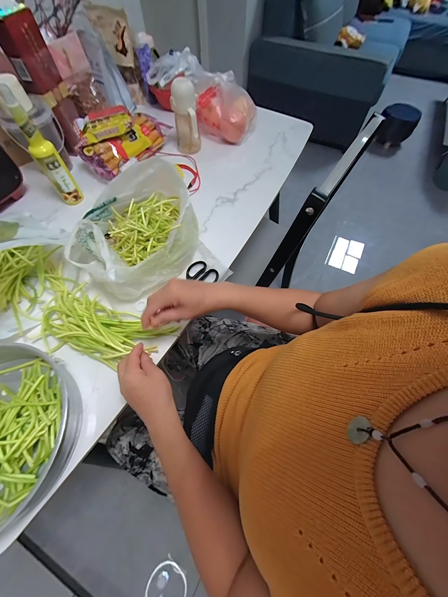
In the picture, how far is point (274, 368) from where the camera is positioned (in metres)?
0.30

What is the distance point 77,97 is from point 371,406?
1.02 m

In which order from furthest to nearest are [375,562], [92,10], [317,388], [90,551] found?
1. [90,551]
2. [92,10]
3. [317,388]
4. [375,562]

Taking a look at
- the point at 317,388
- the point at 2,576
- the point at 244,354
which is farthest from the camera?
the point at 2,576

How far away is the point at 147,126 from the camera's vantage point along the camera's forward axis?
690 millimetres

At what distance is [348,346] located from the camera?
23.4cm

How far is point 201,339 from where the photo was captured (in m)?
0.64

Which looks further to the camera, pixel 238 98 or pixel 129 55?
pixel 129 55

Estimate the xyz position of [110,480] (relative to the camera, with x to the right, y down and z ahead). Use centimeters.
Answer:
(-49.1, 79.0, 101.0)

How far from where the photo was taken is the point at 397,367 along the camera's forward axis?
190 millimetres

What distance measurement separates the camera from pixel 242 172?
856 mm

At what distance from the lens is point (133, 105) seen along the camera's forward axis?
0.86 m

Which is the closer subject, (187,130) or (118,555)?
(187,130)

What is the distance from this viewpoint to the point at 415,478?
5.63 inches

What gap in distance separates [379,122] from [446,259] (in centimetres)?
50.6

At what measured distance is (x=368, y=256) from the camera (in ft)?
4.94

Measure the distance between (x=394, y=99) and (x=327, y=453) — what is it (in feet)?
9.23

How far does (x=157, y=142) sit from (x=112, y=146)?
0.14m

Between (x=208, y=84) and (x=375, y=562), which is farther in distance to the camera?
(x=208, y=84)

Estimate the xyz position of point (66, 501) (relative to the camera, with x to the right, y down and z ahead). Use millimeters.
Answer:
(-621, 801, 920)

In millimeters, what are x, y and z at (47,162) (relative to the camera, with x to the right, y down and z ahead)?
(-404, -311, 533)

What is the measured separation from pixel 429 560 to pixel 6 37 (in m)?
1.00

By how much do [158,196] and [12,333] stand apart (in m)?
0.40
